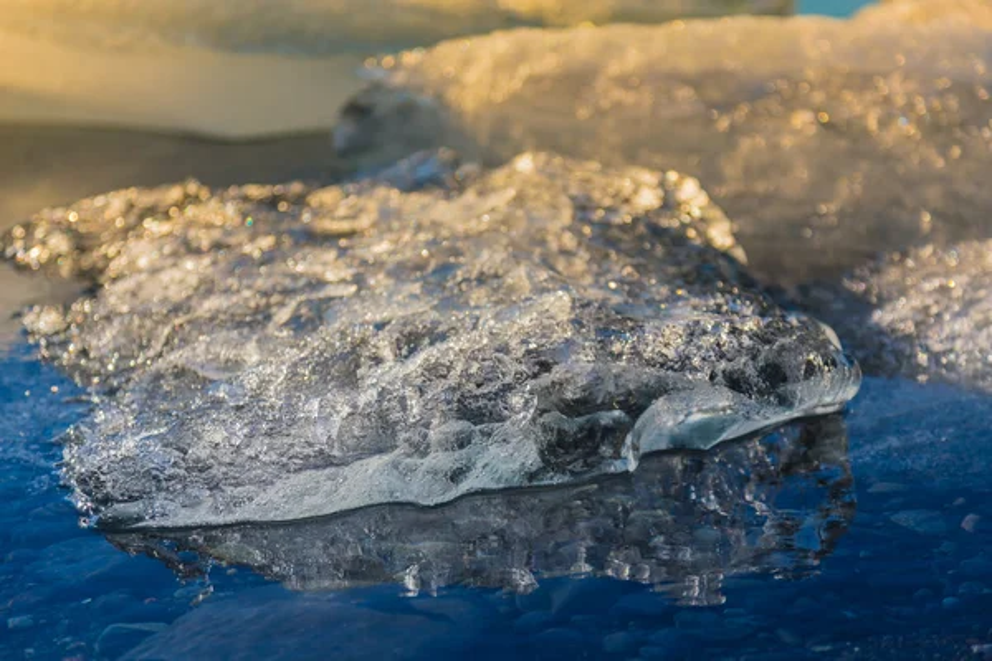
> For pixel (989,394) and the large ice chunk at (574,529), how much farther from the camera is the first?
Looks like 0.27 metres.
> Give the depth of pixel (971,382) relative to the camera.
Somewhere near 1.79 metres.
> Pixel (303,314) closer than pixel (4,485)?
no
